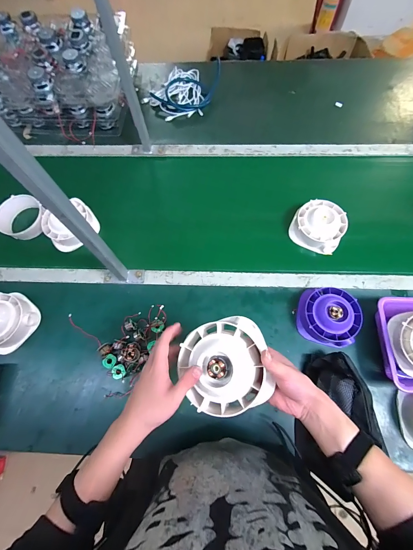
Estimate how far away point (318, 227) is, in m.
0.670
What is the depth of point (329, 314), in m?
0.584
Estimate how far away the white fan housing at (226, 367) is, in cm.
37.8
